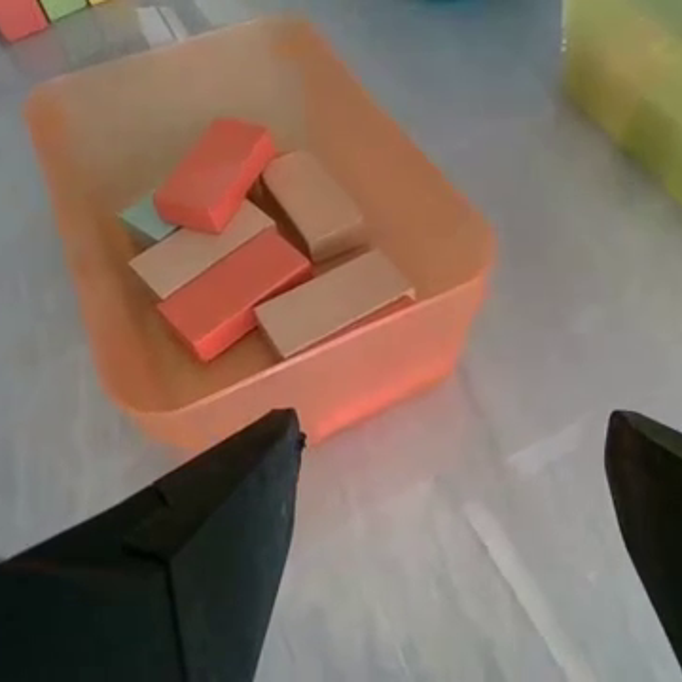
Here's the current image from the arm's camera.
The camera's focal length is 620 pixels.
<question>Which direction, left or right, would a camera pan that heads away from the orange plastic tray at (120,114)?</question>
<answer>right</answer>
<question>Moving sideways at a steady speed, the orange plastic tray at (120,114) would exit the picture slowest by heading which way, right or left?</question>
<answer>right</answer>
